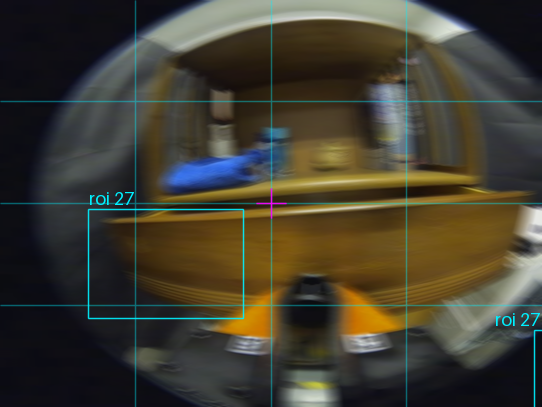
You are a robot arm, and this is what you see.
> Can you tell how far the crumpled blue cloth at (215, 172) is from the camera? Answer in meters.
0.291 metres
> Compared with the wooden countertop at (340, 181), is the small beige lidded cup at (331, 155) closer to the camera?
no
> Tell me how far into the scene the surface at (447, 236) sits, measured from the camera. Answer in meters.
0.104 metres
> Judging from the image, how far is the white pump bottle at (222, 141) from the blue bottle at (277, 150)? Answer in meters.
0.169 metres
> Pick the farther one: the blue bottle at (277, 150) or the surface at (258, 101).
the surface at (258, 101)
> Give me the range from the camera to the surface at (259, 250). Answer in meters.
0.144 metres
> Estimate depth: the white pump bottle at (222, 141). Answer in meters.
0.524 metres
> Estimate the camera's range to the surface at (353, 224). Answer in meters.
0.122 metres
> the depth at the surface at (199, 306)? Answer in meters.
0.174 metres
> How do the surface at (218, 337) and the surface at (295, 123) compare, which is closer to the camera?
the surface at (218, 337)
